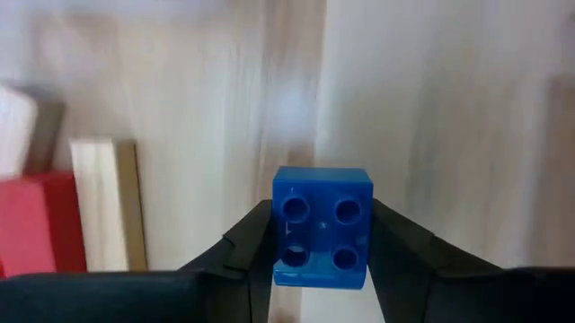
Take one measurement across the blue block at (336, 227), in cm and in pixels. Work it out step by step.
Real span: about 2.9 cm
Opposite edges: (277, 226), (369, 229)
Span in the image = sqrt((369 - 277)^2 + (229 - 226)^2) = 92 px
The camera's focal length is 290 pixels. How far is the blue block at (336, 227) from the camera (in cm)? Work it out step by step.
Depth = focal length * real span / span in the image = 290 * 2.9 / 92 = 9.1 cm
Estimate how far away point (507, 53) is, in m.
0.120
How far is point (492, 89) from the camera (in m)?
0.123
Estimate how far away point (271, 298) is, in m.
0.153
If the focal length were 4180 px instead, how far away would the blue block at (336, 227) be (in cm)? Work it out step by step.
Depth = focal length * real span / span in the image = 4180 * 2.9 / 92 = 131.8 cm
